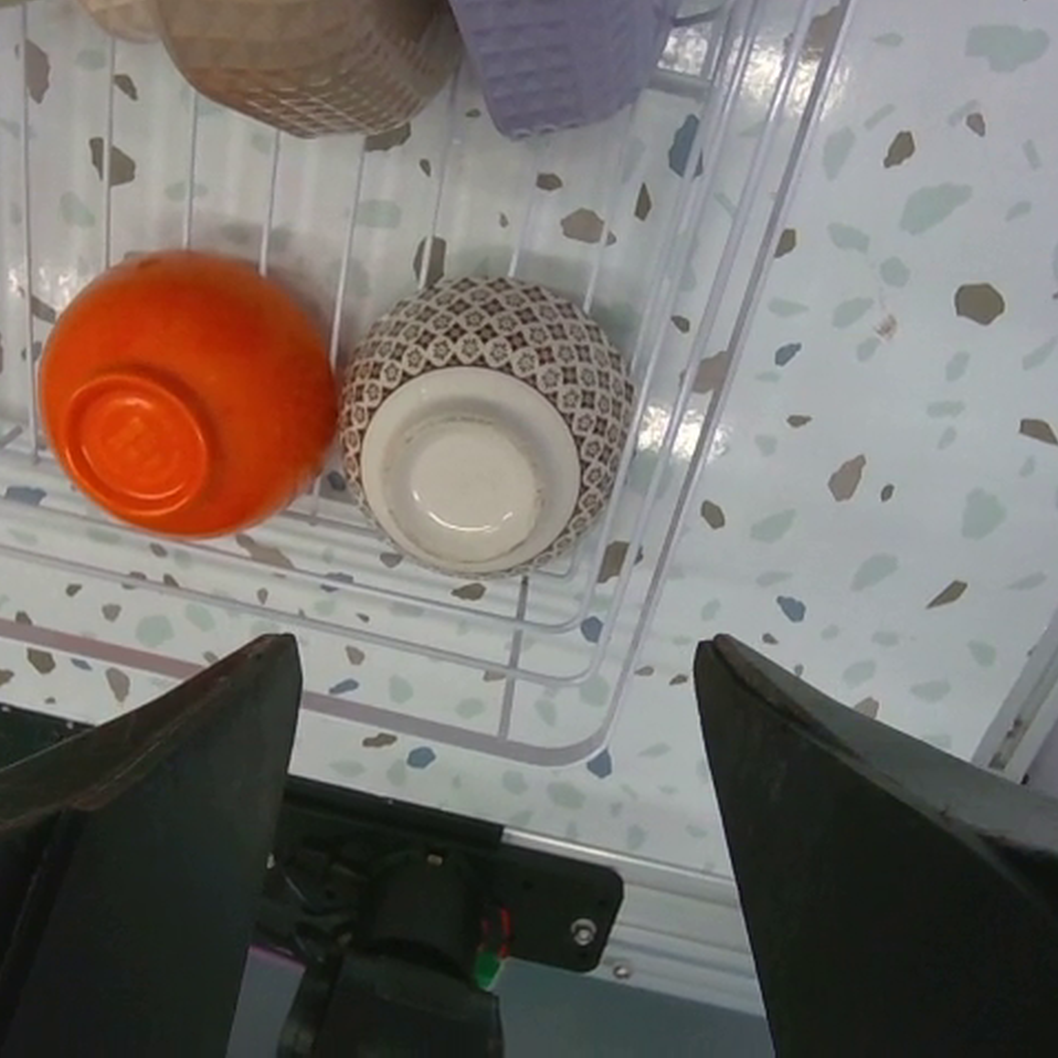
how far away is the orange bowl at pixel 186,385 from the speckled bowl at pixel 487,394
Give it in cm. 10.1 cm
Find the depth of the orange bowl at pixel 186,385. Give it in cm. 28.8 cm
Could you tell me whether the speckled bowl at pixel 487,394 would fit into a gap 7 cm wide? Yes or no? No
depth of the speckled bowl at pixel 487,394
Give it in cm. 27.6 cm
